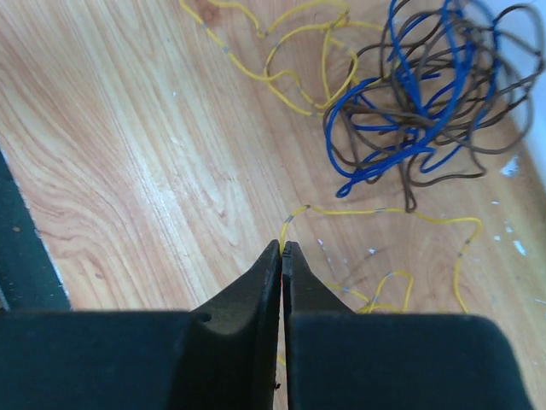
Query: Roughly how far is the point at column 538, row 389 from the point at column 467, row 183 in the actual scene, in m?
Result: About 0.112 m apart.
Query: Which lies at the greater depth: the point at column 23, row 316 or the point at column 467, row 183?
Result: The point at column 467, row 183 is the more distant one.
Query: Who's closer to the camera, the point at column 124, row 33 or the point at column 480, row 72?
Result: Pretty sure it's the point at column 480, row 72.
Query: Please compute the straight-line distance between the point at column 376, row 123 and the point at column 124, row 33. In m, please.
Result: About 0.131 m.
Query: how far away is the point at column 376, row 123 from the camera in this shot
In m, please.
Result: 0.181 m from the camera.
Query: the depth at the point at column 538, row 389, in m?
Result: Roughly 0.177 m from the viewpoint.
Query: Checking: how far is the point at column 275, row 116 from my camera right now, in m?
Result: Close to 0.182 m.
